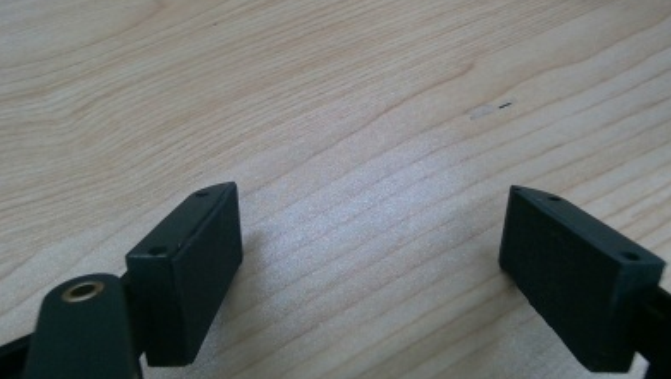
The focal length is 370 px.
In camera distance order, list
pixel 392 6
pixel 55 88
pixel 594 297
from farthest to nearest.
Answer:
pixel 392 6, pixel 55 88, pixel 594 297

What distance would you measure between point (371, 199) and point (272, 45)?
0.077m

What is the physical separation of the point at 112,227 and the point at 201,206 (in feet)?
0.161

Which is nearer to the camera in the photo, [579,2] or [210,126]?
[210,126]

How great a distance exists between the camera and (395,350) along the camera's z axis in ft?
0.312

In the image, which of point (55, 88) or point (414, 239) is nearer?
point (414, 239)

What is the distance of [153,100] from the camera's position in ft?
0.436

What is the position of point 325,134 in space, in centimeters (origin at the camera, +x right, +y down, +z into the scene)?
(-0.3, -1.9, 12.6)

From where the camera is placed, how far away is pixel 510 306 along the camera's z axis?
100 mm

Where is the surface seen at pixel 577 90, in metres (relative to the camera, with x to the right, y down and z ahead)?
(0.089, -0.037, 0.136)

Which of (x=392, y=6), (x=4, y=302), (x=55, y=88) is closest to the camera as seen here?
(x=4, y=302)

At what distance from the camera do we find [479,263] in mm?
106

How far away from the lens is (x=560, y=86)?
0.137m

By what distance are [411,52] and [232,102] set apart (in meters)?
0.071

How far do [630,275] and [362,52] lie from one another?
11.5 cm

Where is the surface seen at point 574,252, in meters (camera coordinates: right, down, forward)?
(0.044, 0.012, 0.068)

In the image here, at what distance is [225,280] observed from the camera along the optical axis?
0.282ft

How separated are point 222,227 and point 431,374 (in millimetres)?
62

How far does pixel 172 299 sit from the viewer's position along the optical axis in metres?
0.063

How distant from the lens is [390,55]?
14.4 centimetres

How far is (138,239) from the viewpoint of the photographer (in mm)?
108

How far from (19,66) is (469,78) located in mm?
170

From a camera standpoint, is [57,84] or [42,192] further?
[57,84]
